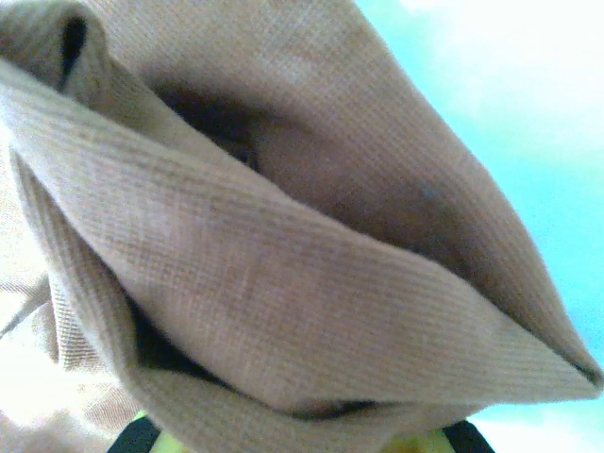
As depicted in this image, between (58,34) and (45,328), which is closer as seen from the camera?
(58,34)

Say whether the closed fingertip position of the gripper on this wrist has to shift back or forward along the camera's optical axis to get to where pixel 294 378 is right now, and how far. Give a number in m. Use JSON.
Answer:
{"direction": "back", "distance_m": 0.034}

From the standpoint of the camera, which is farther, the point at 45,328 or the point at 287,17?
the point at 45,328

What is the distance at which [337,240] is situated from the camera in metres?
0.06

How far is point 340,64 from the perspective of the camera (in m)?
0.07

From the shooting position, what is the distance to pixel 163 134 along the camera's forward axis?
64mm

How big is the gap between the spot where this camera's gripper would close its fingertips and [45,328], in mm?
92

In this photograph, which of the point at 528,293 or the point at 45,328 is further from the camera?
the point at 45,328

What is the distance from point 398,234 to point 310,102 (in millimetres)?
32

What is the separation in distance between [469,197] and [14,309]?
0.514 ft

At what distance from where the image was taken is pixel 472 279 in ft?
0.24

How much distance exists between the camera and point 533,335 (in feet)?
0.23

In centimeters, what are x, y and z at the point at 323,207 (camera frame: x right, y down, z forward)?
(0.4, -0.5, 7.9)

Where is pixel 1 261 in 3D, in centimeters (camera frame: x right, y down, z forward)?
(-10.8, 1.1, 13.2)

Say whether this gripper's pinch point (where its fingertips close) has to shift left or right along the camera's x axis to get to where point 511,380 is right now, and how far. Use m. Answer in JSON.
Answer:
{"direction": "right", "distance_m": 0.037}

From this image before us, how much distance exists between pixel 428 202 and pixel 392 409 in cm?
3.8

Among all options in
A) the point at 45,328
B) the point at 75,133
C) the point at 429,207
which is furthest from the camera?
the point at 45,328

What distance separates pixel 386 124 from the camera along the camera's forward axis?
71 mm

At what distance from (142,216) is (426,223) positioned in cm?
5.2

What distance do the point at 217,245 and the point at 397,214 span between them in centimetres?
3.8

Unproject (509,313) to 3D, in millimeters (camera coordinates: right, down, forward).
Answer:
(40, 16, 70)

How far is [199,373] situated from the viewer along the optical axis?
0.06m

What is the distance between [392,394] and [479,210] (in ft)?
0.12

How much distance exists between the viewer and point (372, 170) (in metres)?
0.07

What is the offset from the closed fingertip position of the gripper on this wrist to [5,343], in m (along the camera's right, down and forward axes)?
(-0.110, 0.006, 0.042)

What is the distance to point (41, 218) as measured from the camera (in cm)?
5.9

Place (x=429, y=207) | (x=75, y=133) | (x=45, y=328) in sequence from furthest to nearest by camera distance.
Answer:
(x=45, y=328), (x=429, y=207), (x=75, y=133)
